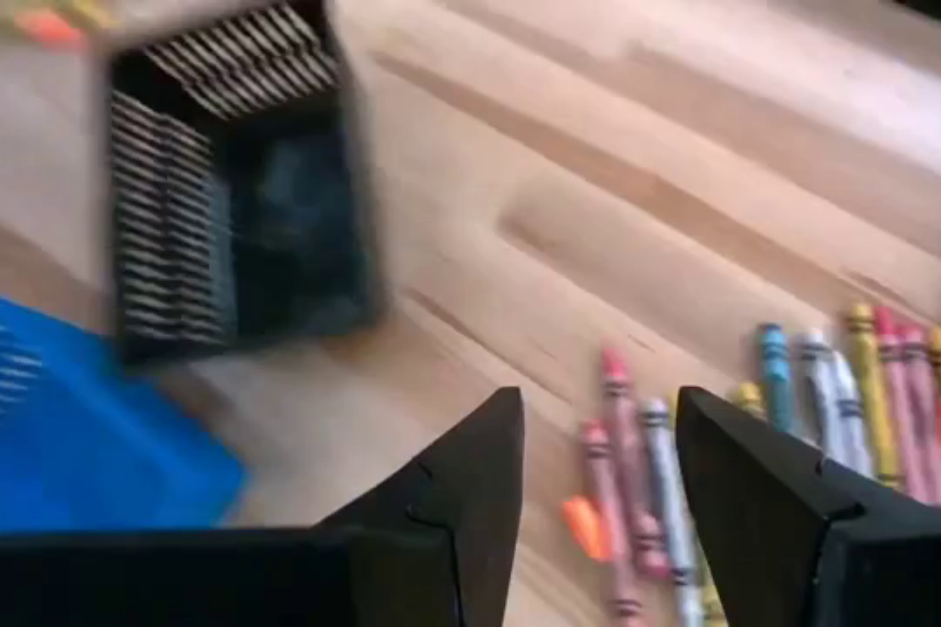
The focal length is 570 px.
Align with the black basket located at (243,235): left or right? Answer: left
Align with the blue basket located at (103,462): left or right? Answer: left
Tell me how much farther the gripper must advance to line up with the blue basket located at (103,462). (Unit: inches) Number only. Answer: 5.2
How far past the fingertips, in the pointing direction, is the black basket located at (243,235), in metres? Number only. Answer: 0.183
